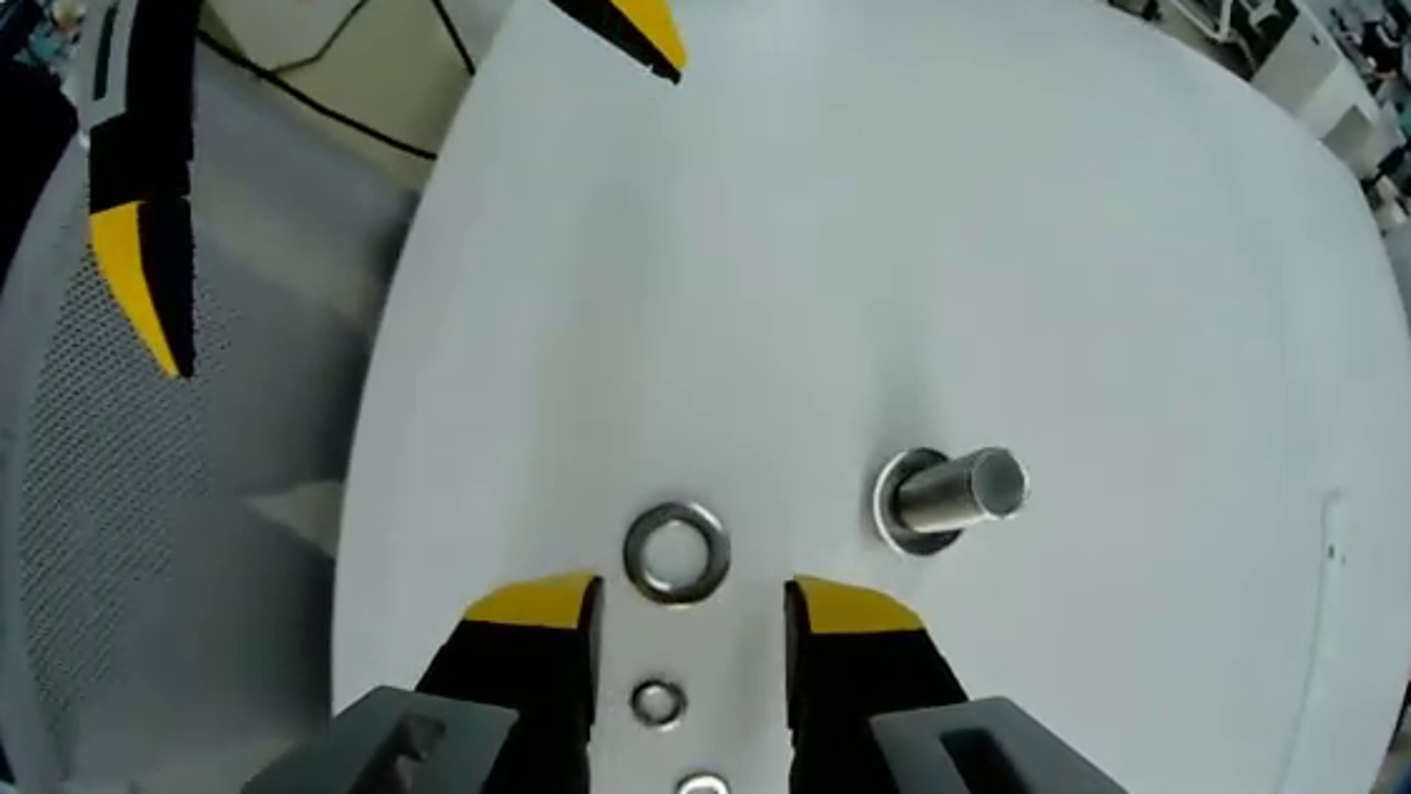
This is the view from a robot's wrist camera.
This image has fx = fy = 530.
Can you tell me if the large washer is right or left of the large upright bolt in this shot?
left
Is the large washer skinnier than 0.07 meters? Yes or no?
yes
